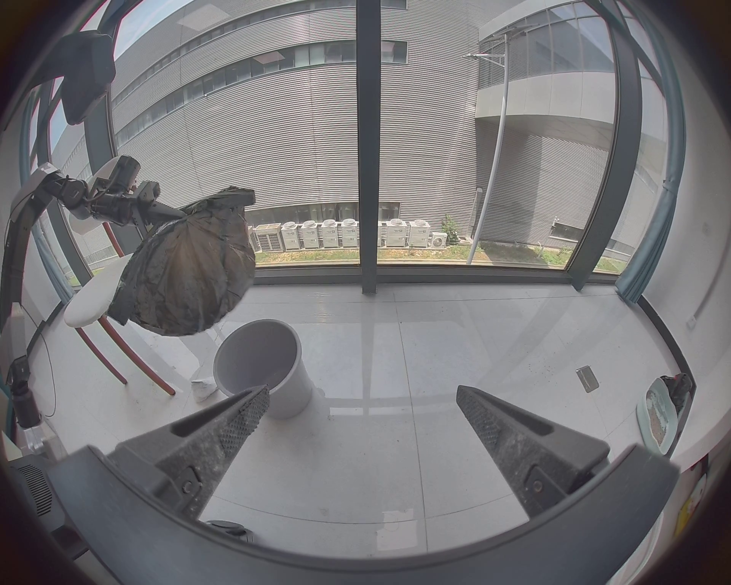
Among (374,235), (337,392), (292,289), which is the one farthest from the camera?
(292,289)

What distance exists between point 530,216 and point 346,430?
1.27 meters

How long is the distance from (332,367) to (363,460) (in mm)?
310

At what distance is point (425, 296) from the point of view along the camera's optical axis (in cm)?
90.9

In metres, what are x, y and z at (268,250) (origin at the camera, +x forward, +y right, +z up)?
(0.956, -0.496, 0.226)

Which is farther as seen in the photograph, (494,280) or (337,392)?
(494,280)

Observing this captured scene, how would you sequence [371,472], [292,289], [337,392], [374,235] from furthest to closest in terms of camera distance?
[292,289] → [374,235] → [337,392] → [371,472]

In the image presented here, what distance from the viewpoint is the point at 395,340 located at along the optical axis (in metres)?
0.73

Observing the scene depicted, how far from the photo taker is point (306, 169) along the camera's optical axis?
72.4 cm

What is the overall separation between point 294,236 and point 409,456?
977 mm

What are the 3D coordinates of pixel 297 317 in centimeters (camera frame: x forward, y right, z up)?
(82.3, -28.8, -10.1)

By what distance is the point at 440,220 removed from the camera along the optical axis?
87.3 centimetres

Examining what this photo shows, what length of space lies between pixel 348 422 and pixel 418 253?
2.660ft

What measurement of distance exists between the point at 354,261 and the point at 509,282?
89.5 centimetres

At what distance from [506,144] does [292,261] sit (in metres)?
1.18

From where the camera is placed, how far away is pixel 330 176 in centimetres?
74.7

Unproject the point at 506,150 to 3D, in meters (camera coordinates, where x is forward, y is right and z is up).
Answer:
(0.638, 0.629, 0.637)

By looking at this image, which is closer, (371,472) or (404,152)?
(371,472)

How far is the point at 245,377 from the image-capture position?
462 mm

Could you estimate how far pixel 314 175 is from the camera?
74.4 cm

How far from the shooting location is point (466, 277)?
3.175 feet

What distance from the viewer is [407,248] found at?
3.174 ft

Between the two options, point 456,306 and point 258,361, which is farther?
point 456,306
